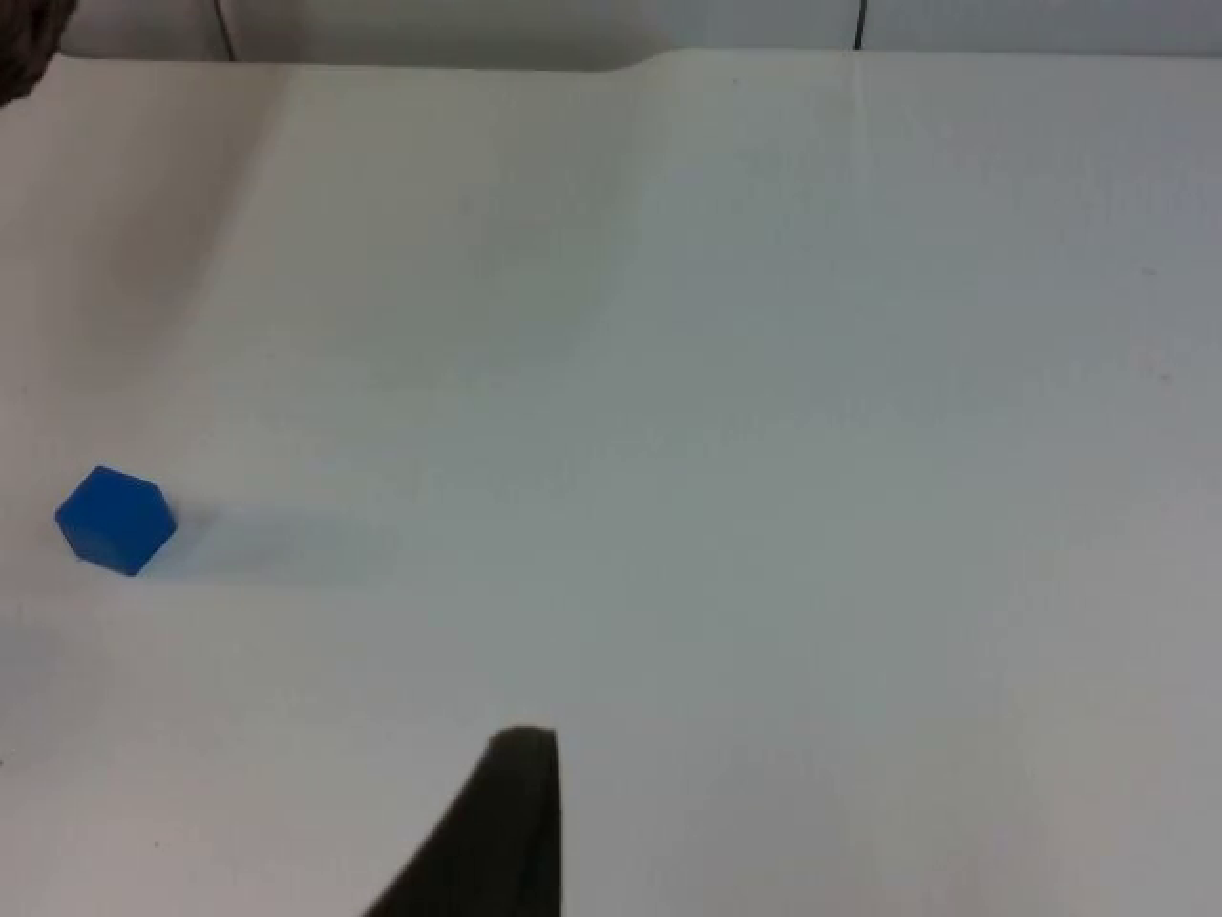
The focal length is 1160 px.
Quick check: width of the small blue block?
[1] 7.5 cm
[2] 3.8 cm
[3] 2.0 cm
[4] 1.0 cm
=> 2
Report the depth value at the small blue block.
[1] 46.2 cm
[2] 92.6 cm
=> 1
